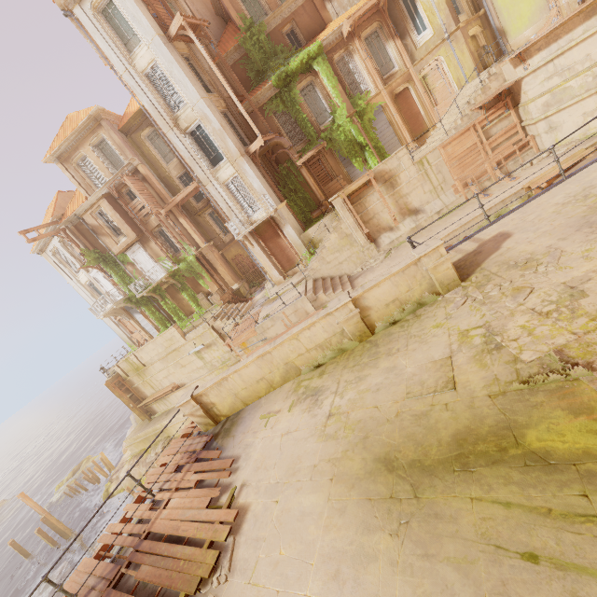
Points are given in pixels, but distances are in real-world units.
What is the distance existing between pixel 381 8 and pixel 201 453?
1023 inches

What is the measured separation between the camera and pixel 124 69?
18.0m

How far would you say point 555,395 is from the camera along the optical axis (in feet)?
12.2

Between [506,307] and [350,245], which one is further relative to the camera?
[350,245]

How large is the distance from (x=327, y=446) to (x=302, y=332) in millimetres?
2922

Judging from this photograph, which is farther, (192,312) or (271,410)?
(192,312)

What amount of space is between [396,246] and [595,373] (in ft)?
49.4

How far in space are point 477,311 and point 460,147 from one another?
1446 centimetres

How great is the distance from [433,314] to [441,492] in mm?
3848

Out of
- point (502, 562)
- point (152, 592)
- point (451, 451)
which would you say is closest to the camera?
point (502, 562)

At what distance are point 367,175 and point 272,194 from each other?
21.6 ft

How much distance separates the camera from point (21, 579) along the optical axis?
82.8 feet

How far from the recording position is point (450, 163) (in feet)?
54.1

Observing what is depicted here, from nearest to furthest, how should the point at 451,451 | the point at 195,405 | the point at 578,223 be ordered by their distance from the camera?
the point at 451,451
the point at 578,223
the point at 195,405

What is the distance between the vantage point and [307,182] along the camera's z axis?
21.1 m

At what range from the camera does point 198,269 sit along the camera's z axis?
25.7 metres

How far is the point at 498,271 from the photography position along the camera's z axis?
6457 mm

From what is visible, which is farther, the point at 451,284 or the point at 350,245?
the point at 350,245

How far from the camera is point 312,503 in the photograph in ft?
15.0

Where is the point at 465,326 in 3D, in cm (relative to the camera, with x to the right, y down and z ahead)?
(320, 53, 571)

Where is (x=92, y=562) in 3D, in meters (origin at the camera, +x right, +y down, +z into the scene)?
(-4.58, 5.86, 6.64)

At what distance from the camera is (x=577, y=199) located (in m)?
6.88

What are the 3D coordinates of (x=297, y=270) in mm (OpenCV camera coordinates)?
(-102, -2079, 21812)
